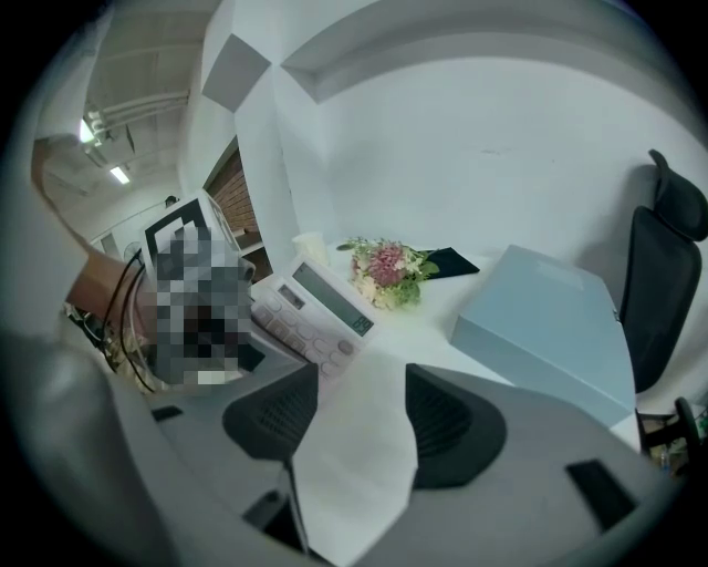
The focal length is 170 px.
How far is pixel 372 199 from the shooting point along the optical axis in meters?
0.58

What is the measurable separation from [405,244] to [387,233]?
3.18 inches

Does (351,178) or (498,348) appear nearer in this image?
(498,348)

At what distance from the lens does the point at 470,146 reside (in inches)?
12.73

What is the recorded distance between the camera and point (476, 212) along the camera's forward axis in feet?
1.32

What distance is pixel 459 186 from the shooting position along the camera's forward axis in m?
0.40

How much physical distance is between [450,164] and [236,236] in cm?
174.1

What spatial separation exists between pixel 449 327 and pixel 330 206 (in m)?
0.67

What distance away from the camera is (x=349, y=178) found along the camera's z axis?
1.926 feet

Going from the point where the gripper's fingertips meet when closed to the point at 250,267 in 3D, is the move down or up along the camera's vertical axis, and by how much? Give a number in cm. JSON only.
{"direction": "up", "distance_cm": 6.8}

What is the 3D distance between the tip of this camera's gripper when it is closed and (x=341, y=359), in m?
0.05

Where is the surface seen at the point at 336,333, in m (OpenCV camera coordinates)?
(-0.021, 0.047, 0.146)

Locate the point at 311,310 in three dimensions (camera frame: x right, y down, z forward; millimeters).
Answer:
(-42, 25, 141)

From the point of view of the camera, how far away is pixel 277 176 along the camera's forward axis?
537mm

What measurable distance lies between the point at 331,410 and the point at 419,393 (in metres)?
0.13

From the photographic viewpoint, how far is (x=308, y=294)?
5.49 inches

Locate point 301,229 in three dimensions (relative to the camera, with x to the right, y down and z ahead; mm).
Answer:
(-228, -205, 612)

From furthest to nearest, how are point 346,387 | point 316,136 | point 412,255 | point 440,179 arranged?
point 316,136 → point 440,179 → point 412,255 → point 346,387

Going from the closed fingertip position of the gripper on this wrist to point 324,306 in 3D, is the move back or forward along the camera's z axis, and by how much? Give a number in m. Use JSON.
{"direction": "forward", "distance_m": 0.036}

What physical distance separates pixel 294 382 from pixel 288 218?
68.3 centimetres

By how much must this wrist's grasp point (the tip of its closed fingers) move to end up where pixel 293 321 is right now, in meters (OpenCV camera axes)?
(-0.052, -0.018, 0.033)

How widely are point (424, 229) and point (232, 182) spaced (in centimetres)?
171.5

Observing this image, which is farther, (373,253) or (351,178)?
(351,178)

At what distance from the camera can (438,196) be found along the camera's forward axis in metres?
0.45

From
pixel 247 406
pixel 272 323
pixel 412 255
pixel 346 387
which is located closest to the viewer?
pixel 247 406

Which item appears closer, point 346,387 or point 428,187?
point 346,387

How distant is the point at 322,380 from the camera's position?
14.4cm
